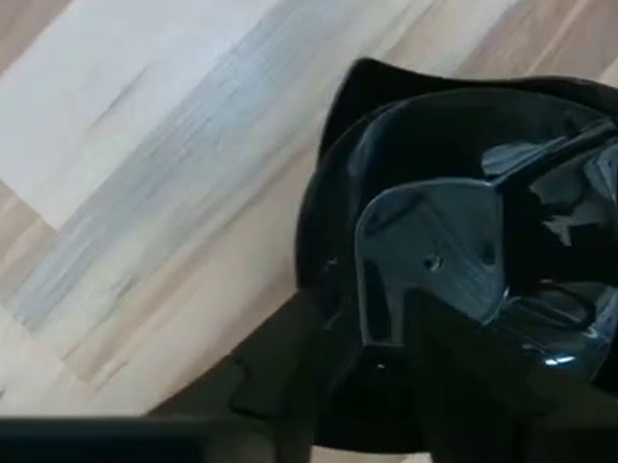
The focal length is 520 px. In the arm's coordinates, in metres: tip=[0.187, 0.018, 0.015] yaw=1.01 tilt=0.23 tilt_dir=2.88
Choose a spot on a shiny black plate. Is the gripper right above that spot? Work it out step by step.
Shiny black plate: pixel (483, 245)
Going straight down, the gripper lands at: (365, 316)
Gap right in the image ≈ 0.026 m
Gap up in the image ≈ 0.014 m
Image right, in the arm's axes = (cos(yaw), sin(yaw)) = (cos(1.01), sin(1.01)) = (0.532, 0.847)
Image up, in the arm's axes = (-sin(yaw), cos(yaw)) = (-0.847, 0.532)
Move = gap right × image right + gap up × image up = 0.026 × (0.532, 0.847) + 0.014 × (-0.847, 0.532) = (0.002, 0.029) m
Target = tip + move = (0.187, 0.018) + (0.002, 0.029) = (0.189, 0.047) m
Length of the move = √(0.002² + 0.029²) = 0.029 m
Lined up (within 0.02 m)? 0.029 ≥ 0.02, so no
